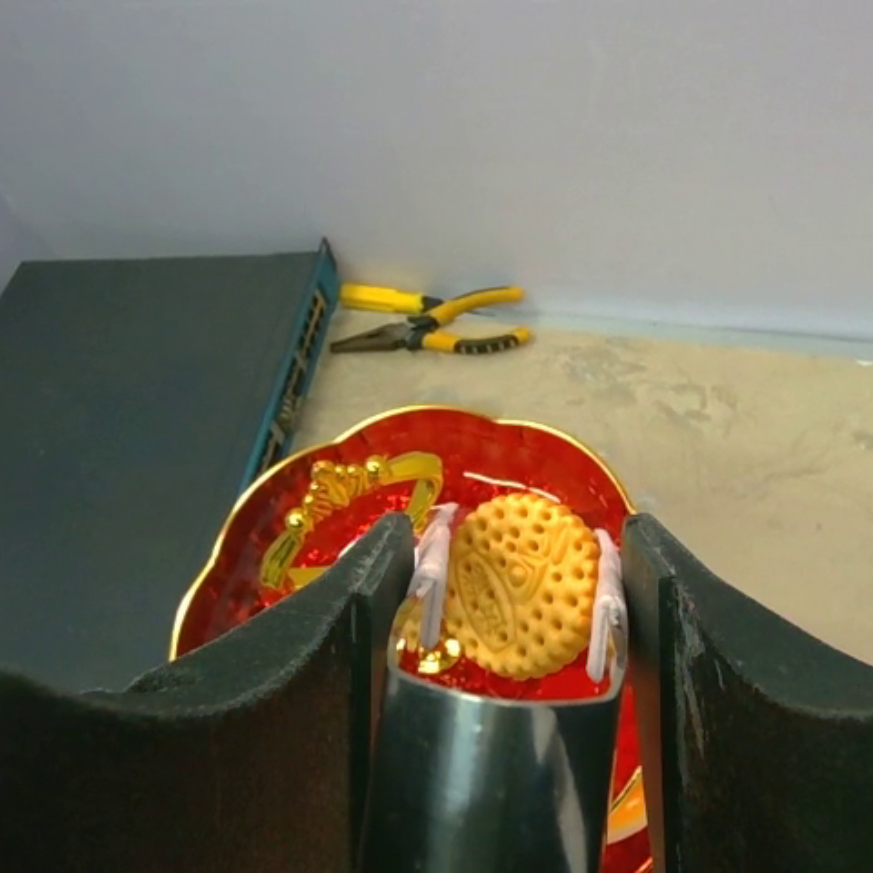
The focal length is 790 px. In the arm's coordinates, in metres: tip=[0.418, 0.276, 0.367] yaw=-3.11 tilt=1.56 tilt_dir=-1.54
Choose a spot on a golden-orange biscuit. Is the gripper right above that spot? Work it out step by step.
Golden-orange biscuit: pixel (524, 586)
Going straight down, the gripper lands at: (630, 869)
Offset right in the picture ~ 0.004 m
Offset up in the picture ~ -0.022 m (measured in the arm's xy plane; from this camera angle, the point appears above the landing spot)
Picture right, in the arm's axes = (cos(yaw), sin(yaw)) = (cos(-3.11), sin(-3.11)) = (-1.000, -0.032)
Picture up, in the arm's axes = (-sin(yaw), cos(yaw)) = (0.032, -1.000)
Move = offset right * picture right + offset up * picture up = 0.004 * (-1.000, -0.032) + (-0.022) * (0.032, -1.000) = (-0.005, 0.022) m
Goal = tip + move = (0.418, 0.276) + (-0.005, 0.022) = (0.413, 0.298) m
Length of the move = sqrt((-0.005)**2 + 0.022**2) = 0.023 m
Lined up (within 0.02 m)? 0.023 >= 0.02, so no
